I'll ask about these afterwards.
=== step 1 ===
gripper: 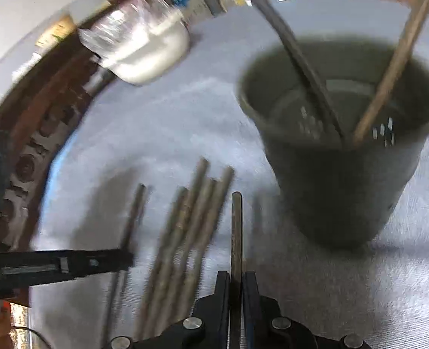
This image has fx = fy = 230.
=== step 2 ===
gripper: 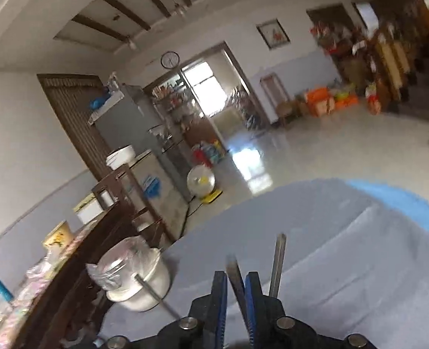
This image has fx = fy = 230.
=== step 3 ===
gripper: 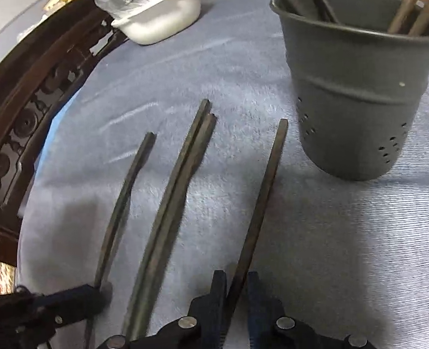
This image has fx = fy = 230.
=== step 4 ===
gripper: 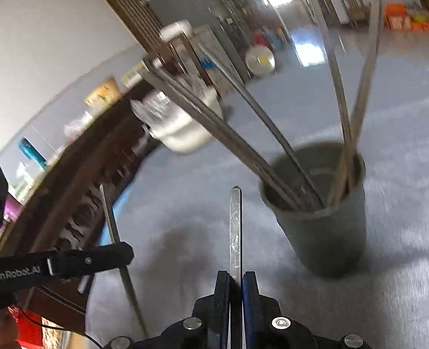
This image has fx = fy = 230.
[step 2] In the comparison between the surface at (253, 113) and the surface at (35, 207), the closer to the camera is the surface at (35, 207).
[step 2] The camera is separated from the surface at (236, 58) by 4.155 meters.
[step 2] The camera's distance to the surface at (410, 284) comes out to 0.216 meters.
